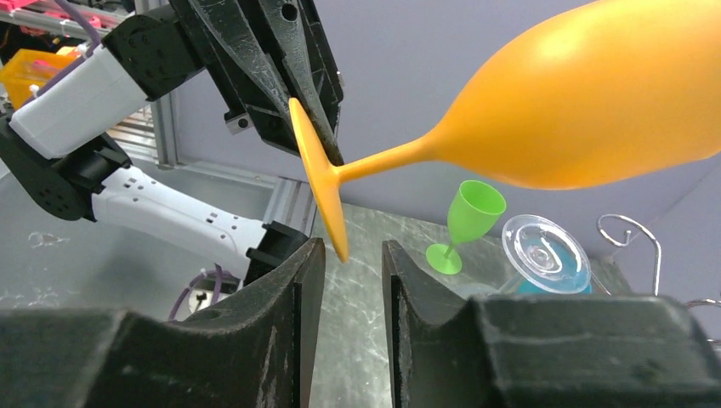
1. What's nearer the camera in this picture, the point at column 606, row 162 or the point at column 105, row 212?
the point at column 606, row 162
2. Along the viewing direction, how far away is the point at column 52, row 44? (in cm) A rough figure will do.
99cm
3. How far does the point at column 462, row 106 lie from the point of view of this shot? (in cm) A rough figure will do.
16cm
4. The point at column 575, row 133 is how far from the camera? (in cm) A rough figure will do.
14cm
